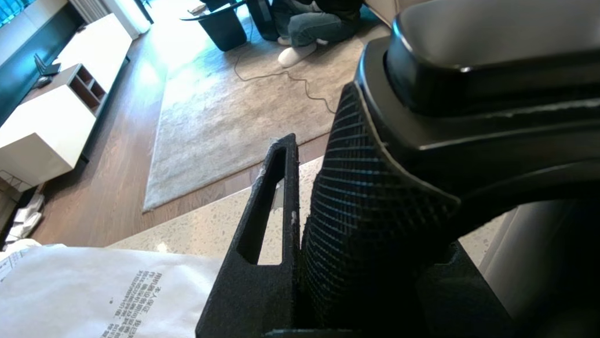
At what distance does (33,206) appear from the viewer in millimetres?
2233

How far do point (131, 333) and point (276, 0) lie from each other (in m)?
2.476

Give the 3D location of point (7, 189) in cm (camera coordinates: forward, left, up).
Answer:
(229.8, 181.9, -12.6)

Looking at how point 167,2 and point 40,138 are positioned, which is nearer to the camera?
point 40,138

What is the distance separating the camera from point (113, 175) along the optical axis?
2245mm

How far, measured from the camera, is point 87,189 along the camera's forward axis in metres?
2.243

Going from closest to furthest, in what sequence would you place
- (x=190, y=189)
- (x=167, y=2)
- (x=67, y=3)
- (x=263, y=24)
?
(x=190, y=189) < (x=263, y=24) < (x=67, y=3) < (x=167, y=2)

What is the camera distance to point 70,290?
0.378 m

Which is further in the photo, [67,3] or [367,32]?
[67,3]

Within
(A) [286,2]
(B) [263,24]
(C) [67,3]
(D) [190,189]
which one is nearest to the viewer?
(D) [190,189]

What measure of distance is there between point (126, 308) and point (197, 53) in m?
3.075

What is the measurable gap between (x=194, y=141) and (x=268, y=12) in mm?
1078

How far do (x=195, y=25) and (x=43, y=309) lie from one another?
144.80 inches

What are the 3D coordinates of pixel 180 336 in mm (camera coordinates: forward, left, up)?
(295, 94, -132)

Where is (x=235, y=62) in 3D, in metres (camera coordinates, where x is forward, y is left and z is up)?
(2.716, 0.472, 0.777)

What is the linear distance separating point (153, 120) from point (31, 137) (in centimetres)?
71.4

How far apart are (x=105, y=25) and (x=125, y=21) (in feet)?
1.938

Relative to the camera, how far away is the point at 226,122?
7.171 ft

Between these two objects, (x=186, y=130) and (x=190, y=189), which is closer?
(x=190, y=189)

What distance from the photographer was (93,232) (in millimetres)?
1917

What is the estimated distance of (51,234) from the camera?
2.048 meters

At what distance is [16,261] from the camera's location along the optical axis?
452 mm

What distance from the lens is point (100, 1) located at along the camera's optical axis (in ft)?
12.190
